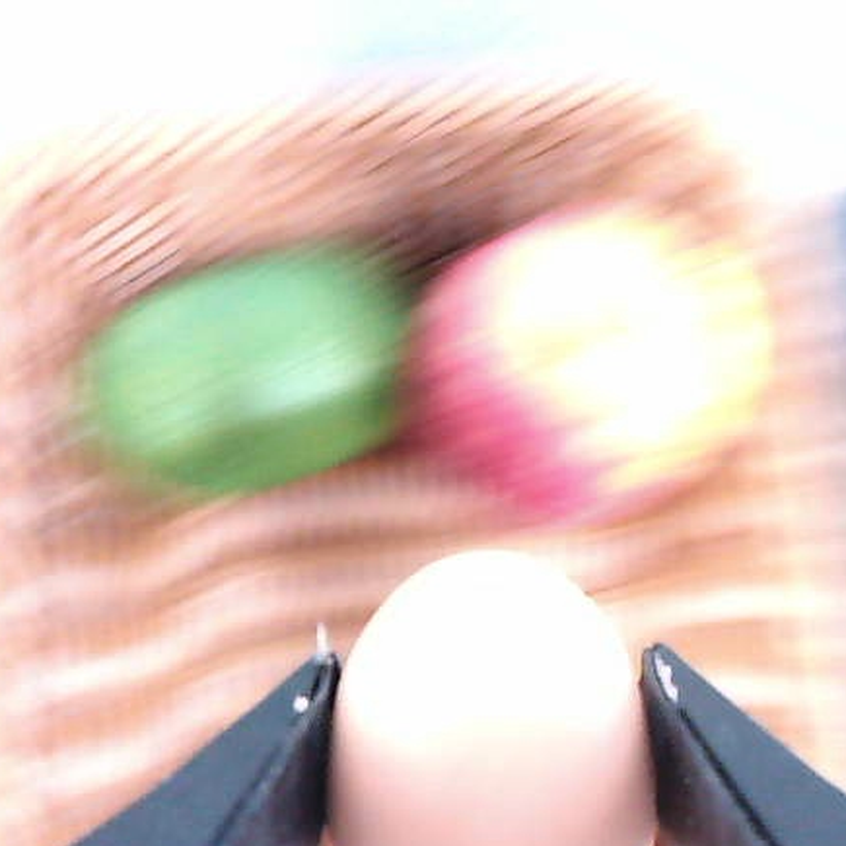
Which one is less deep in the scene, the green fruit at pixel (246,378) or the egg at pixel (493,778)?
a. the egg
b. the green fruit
a
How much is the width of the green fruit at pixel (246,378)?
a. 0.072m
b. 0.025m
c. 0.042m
a
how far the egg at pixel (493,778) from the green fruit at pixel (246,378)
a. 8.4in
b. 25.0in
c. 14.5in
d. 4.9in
d
